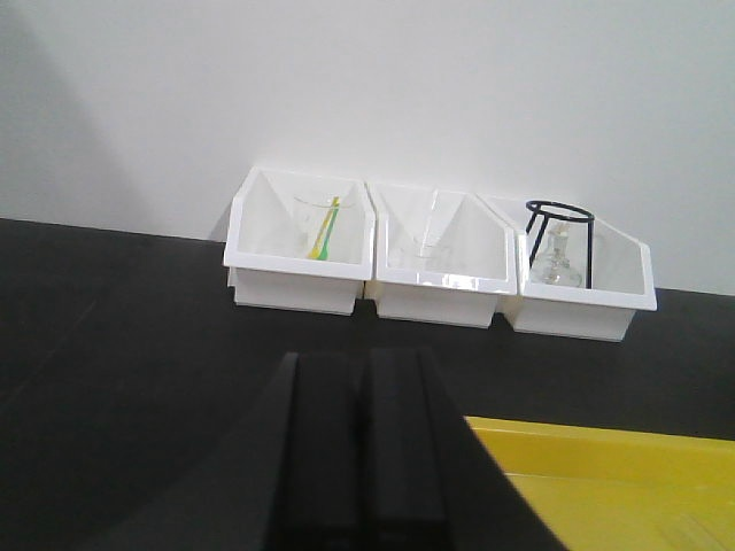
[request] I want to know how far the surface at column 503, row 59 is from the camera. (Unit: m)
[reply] 0.759 metres
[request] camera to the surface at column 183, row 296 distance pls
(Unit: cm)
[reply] 62.2 centimetres
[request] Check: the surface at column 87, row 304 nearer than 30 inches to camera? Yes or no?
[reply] yes
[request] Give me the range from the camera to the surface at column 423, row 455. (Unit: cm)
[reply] 8.0 centimetres
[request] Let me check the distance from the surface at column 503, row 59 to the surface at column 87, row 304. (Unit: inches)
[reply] 23.2 inches
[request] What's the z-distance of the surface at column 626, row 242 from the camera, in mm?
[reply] 683 millimetres
